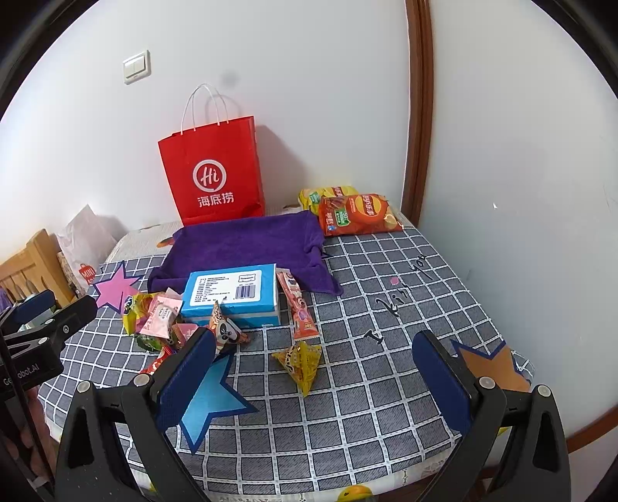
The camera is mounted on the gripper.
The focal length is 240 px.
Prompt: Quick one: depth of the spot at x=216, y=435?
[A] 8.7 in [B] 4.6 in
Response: A

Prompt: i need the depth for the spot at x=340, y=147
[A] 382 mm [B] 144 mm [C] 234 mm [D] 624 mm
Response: D

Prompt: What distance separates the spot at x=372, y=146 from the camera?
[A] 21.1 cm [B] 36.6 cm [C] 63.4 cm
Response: C

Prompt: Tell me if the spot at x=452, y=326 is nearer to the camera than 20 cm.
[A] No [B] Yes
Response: A

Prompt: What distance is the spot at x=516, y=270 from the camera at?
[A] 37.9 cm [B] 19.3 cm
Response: A

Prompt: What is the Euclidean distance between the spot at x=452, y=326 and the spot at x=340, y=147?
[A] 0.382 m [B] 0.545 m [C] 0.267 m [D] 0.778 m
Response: B

